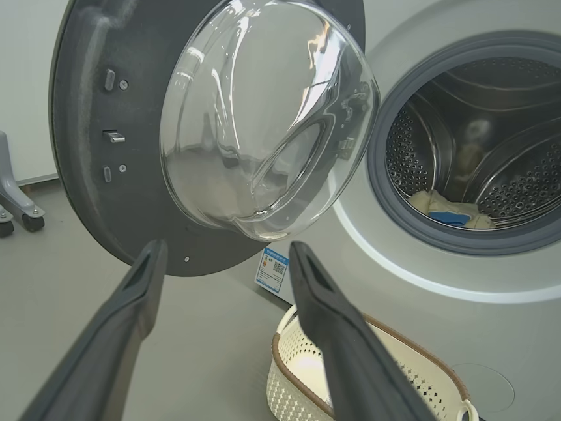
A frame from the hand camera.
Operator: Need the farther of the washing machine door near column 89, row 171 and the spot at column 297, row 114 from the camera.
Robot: spot at column 297, row 114
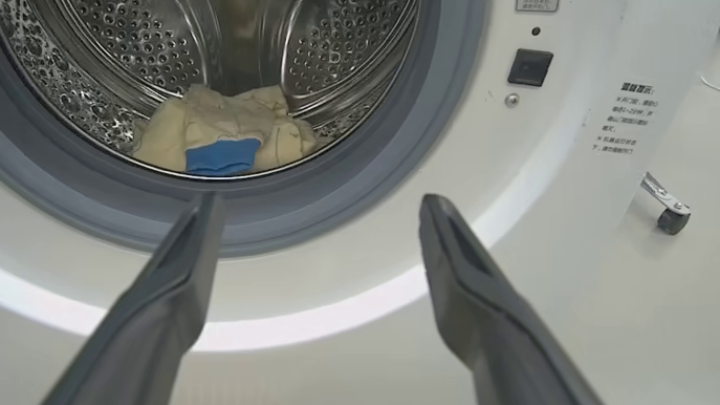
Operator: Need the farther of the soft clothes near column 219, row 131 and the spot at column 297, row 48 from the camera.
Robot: spot at column 297, row 48
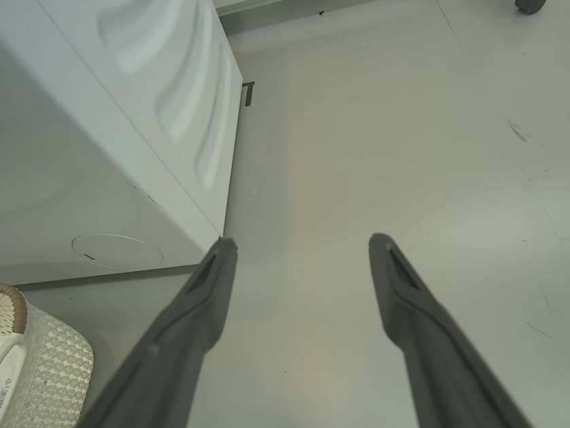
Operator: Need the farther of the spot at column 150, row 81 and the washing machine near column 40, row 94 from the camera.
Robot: spot at column 150, row 81
